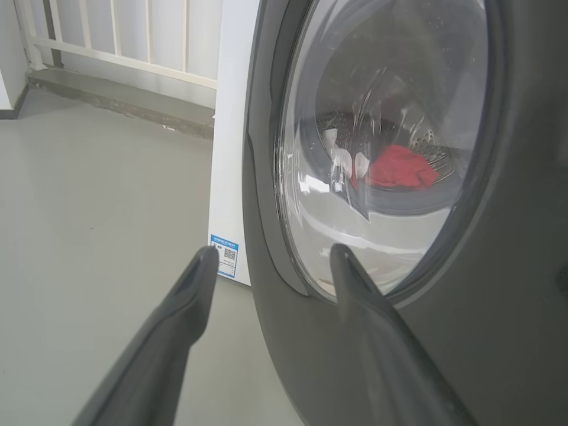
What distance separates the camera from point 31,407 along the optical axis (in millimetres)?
410

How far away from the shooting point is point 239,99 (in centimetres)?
45.0

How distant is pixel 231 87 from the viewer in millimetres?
445

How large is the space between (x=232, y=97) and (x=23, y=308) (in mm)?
575

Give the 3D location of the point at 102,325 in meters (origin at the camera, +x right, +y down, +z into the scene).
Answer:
(-0.353, 0.220, 0.542)

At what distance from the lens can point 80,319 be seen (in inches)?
21.34

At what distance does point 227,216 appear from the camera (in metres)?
0.59

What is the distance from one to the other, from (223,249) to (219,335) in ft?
0.57

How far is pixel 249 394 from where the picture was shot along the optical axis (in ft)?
1.66

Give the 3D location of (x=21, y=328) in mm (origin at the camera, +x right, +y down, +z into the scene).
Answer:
(-490, 216, 501)

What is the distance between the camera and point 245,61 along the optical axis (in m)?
0.42

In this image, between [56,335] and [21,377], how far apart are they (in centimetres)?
8.1

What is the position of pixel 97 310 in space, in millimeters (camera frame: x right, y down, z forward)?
(-379, 199, 563)

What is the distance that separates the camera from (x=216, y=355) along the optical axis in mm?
549

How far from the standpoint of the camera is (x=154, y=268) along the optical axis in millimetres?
679
